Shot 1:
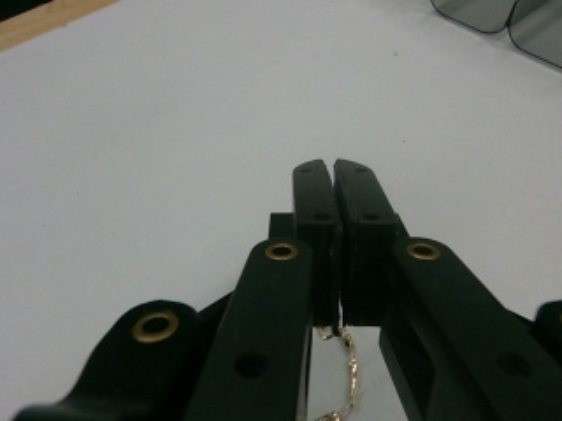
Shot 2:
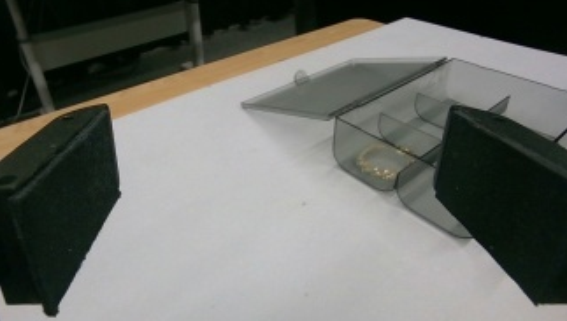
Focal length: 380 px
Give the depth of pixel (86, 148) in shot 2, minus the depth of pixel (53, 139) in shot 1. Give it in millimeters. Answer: -163 millimeters
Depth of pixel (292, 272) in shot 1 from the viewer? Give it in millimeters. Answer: 72 millimeters
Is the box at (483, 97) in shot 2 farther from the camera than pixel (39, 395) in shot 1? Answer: Yes
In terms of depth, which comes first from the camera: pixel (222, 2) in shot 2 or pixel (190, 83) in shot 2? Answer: Pixel (190, 83) in shot 2
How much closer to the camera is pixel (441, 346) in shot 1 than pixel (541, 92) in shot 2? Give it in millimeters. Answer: 299 millimeters
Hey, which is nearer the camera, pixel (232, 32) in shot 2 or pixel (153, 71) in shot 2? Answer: Pixel (153, 71) in shot 2
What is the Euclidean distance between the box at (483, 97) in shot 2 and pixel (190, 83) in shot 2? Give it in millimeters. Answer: 341 millimeters
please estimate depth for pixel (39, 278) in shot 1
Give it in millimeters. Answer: 190 millimeters
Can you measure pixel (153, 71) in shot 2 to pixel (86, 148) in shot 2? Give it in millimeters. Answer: 2186 millimeters
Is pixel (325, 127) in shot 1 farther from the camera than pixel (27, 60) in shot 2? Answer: No
